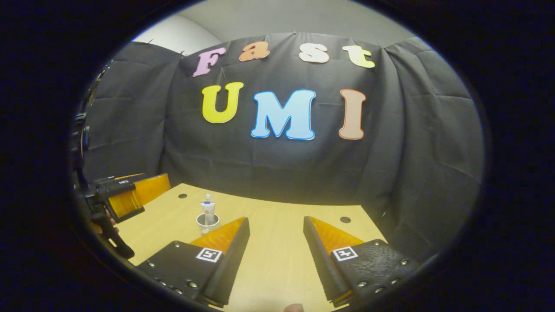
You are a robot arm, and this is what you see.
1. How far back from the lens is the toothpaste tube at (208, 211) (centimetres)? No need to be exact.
Approximately 34 centimeters
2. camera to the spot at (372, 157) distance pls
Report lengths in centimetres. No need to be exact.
Approximately 62 centimeters
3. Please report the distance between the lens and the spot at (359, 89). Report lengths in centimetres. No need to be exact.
Approximately 57 centimeters
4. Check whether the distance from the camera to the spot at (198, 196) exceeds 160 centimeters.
No
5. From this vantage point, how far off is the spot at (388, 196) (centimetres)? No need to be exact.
Approximately 63 centimeters
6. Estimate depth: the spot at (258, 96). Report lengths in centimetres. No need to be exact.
Approximately 71 centimeters
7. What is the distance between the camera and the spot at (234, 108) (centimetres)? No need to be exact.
Approximately 75 centimeters
